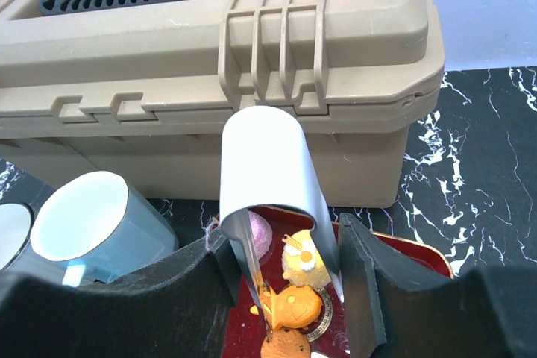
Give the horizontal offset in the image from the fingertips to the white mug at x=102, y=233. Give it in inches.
The side-to-side move that centers the gripper on the white mug at x=102, y=233 is 5.9 inches left.
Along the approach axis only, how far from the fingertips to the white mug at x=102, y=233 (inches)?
Only counting the approach direction, the white mug at x=102, y=233 is forward of the fingertip plane by 1.9 inches.
